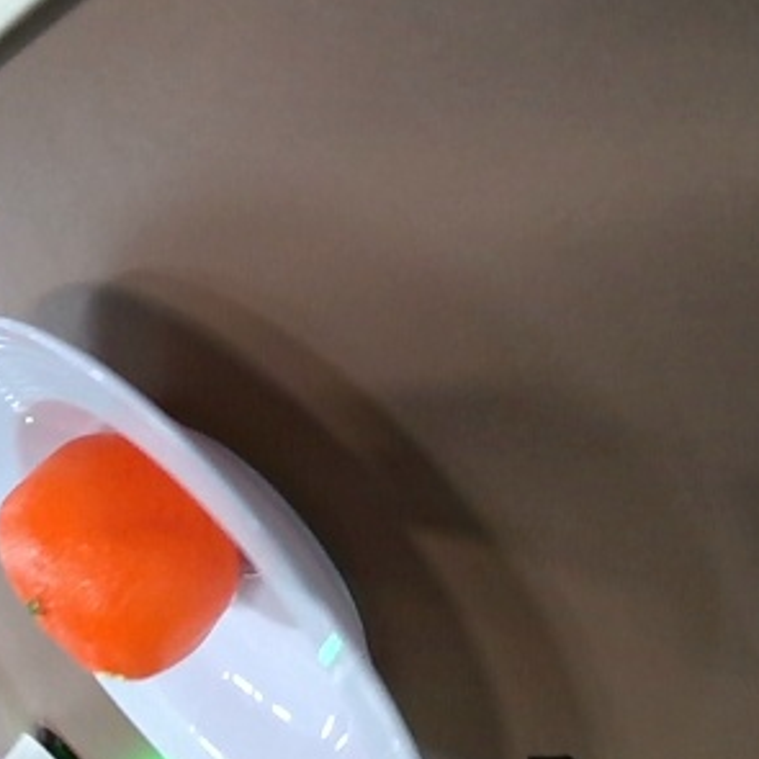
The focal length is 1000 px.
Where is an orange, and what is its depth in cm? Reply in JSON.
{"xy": [119, 562], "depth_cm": 26.4}
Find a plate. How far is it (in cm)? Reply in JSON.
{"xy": [279, 721], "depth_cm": 34.7}
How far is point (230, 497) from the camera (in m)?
0.224
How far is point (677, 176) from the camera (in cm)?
13.7
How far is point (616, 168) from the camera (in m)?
0.144
